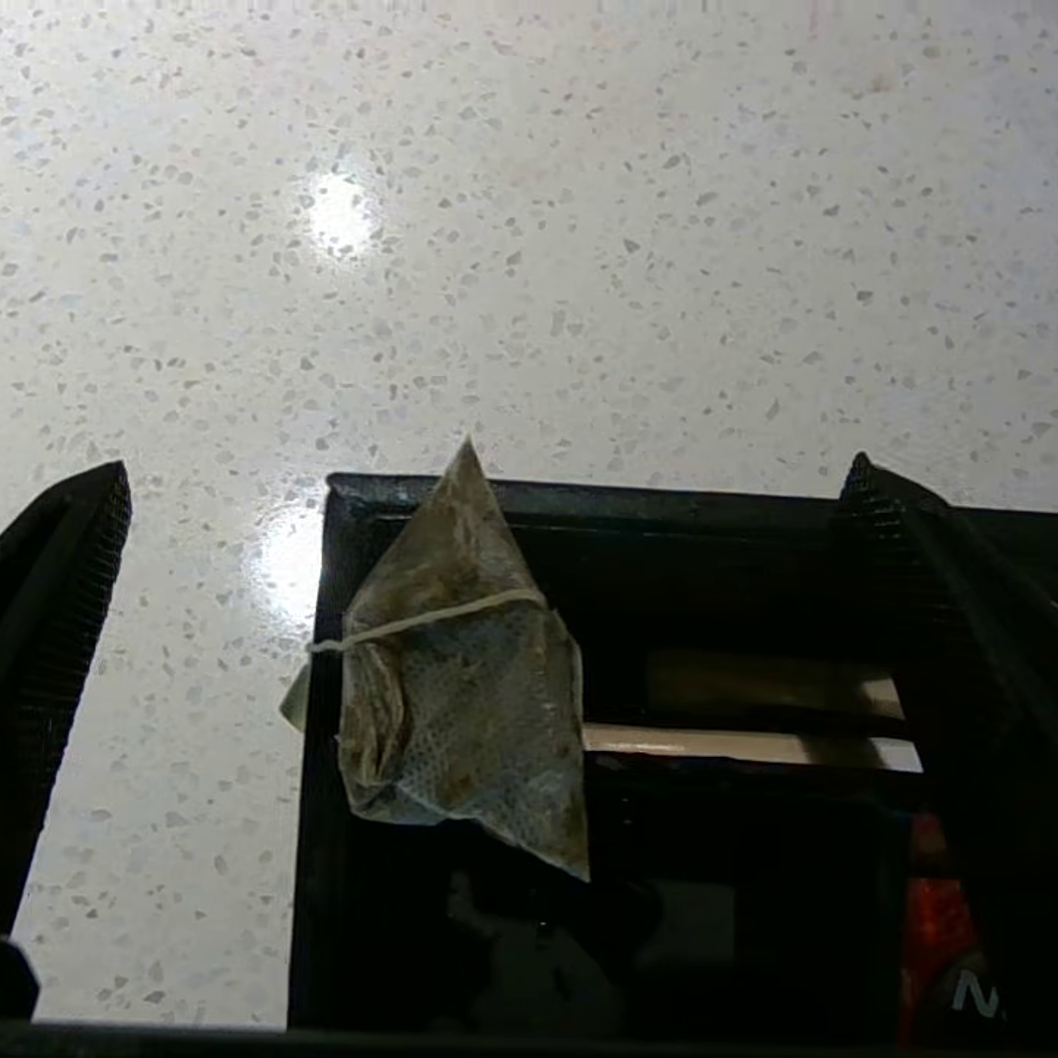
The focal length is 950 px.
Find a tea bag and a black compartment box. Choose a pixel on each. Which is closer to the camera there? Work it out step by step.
Tea bag: at (459, 714), depth ≈ 11.5 cm
Black compartment box: at (728, 935), depth ≈ 19.3 cm
Comparison: 11.5 < 19.3
Answer: tea bag
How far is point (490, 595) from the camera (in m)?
0.115
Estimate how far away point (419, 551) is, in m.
0.120
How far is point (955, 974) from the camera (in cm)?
15.1
